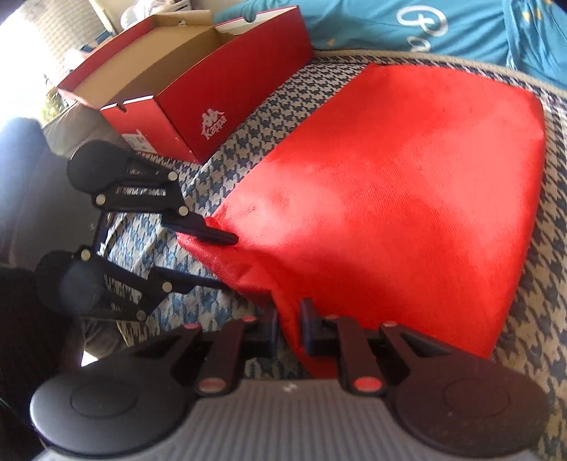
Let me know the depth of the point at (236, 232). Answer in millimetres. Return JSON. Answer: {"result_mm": 217}
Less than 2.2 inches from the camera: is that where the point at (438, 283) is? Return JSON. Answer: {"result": false}
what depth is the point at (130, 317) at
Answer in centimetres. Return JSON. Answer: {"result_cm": 14.7}
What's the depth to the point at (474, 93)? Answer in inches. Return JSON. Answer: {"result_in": 7.6}
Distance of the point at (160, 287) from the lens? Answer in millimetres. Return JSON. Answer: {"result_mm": 162}
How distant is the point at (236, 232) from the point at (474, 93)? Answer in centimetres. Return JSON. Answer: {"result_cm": 28.4}
